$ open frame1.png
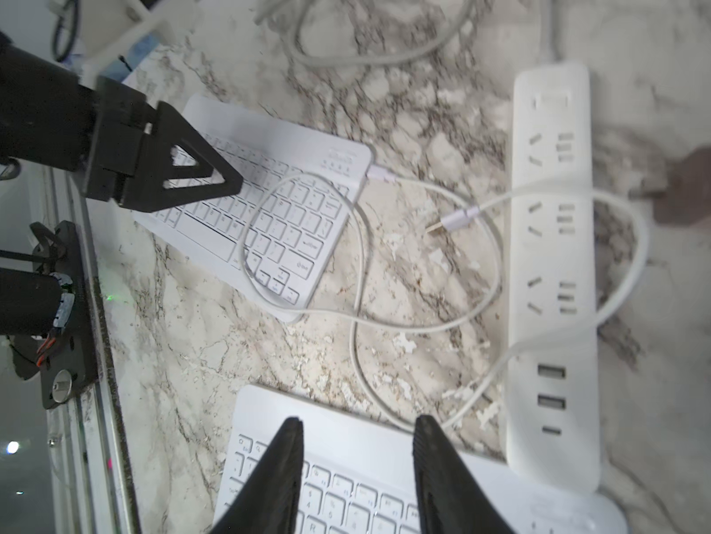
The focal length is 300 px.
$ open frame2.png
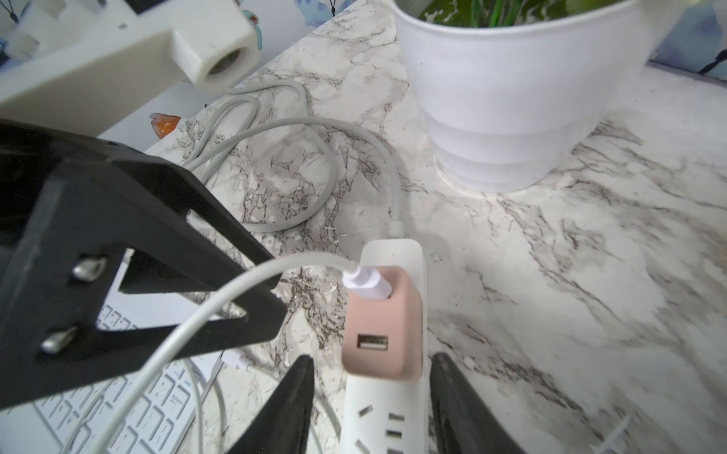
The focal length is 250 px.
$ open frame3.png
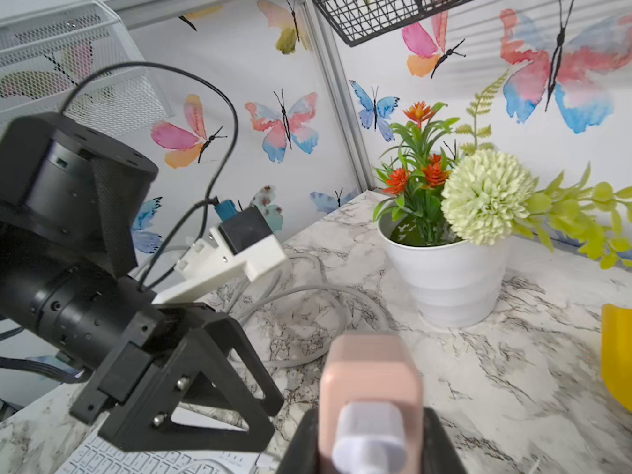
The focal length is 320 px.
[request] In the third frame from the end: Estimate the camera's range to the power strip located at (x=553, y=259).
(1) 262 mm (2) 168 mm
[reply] (2) 168 mm
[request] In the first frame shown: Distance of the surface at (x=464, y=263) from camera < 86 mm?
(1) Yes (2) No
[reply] (2) No
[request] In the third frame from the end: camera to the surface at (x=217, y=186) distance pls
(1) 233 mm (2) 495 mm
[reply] (1) 233 mm
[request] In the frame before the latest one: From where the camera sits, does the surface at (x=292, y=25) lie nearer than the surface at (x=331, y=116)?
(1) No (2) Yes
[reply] (1) No
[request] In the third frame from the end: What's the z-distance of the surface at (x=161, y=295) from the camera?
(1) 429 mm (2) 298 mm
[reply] (2) 298 mm
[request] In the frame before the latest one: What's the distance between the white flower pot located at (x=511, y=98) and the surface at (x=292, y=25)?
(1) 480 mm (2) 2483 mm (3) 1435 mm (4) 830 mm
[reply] (1) 480 mm
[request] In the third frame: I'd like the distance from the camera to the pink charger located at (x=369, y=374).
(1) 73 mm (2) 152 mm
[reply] (1) 73 mm
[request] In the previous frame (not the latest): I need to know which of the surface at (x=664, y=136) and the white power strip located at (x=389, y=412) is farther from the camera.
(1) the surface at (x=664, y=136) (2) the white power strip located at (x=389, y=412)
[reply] (1) the surface at (x=664, y=136)
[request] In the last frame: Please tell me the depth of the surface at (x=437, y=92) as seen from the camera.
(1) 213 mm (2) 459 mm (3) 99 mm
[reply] (2) 459 mm
